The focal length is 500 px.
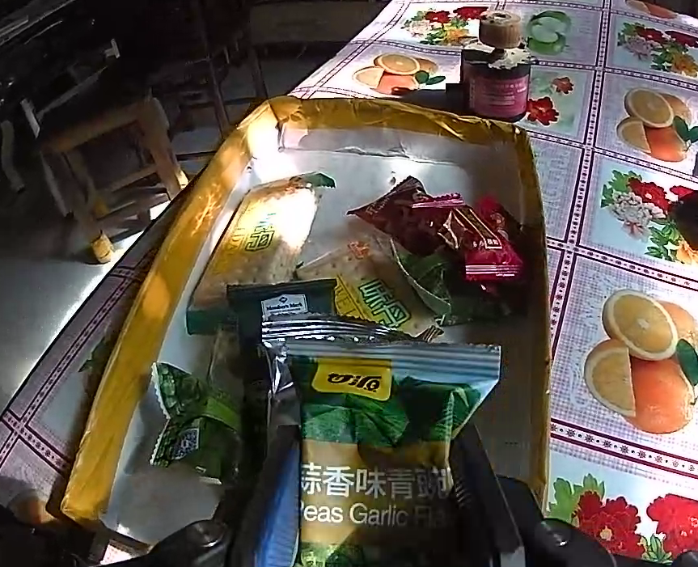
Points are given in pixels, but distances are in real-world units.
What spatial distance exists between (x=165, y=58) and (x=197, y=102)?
1.858 feet

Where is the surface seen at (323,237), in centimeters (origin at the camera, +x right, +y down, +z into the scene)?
(-1.6, -2.9, 30.8)

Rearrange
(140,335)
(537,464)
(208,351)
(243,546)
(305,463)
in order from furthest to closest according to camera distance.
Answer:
(208,351), (140,335), (537,464), (305,463), (243,546)

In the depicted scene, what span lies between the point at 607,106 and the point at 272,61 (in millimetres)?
2199

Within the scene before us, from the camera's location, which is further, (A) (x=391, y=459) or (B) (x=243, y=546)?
(A) (x=391, y=459)

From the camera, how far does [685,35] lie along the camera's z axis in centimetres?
40.1

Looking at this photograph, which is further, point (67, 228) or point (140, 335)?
point (67, 228)

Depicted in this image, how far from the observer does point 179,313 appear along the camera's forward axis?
26.0cm

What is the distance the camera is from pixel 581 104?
39.0cm

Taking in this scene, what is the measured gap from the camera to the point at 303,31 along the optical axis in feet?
7.093

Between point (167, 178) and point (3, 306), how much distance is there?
758 mm

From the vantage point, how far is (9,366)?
127.4 centimetres

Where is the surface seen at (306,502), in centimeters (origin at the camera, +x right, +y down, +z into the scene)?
(-1.0, 4.8, 10.2)

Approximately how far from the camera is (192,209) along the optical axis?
27.0 centimetres

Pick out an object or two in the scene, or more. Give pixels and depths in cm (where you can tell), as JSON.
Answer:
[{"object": "cracker pack", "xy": [261, 240], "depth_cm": 27.1}, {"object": "cork", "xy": [501, 30], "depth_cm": 32.4}, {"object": "yellow-rimmed tray", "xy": [210, 192], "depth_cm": 28.7}, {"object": "dark foil pouch", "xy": [291, 321]}, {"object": "fruit-print tablecloth", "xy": [646, 370], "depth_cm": 22.4}, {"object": "small green packet", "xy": [192, 423], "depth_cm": 19.1}]

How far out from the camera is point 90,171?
1.535 meters

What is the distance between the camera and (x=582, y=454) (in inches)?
7.92

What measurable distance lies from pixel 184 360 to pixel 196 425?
2.83 inches
